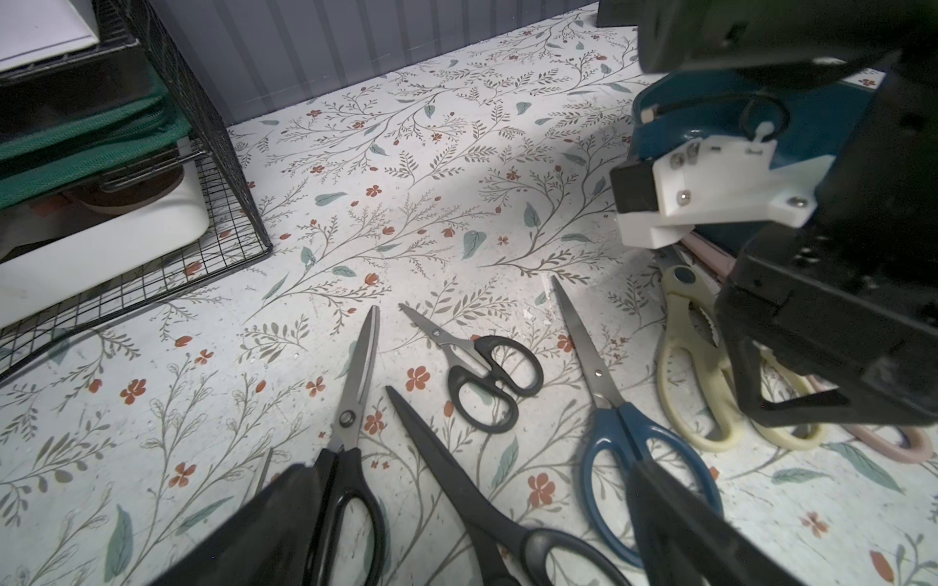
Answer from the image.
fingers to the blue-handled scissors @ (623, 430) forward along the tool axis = 6.9 centimetres.
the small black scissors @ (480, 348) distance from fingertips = 13.1 centimetres.
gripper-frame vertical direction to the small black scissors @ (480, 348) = Down.
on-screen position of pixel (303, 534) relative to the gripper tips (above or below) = Below.
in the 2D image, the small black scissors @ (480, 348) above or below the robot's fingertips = Above.
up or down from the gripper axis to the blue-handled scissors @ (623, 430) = Down.
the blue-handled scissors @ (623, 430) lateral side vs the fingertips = Right.
